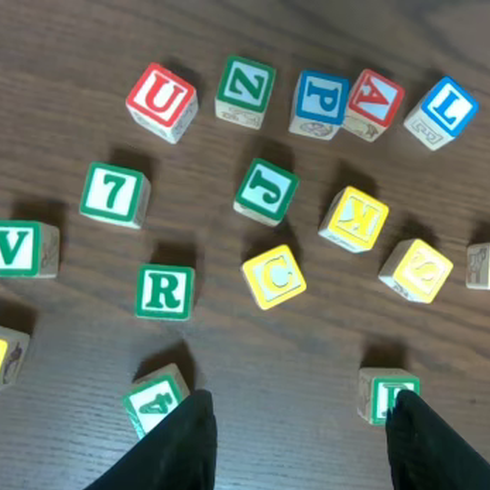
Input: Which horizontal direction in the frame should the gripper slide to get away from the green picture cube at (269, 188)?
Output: Right.
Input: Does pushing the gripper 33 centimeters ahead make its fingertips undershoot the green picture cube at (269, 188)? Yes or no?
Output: No.
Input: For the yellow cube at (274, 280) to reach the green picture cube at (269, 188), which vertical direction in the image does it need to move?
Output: Up.
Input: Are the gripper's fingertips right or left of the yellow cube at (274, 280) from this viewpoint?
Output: Right.
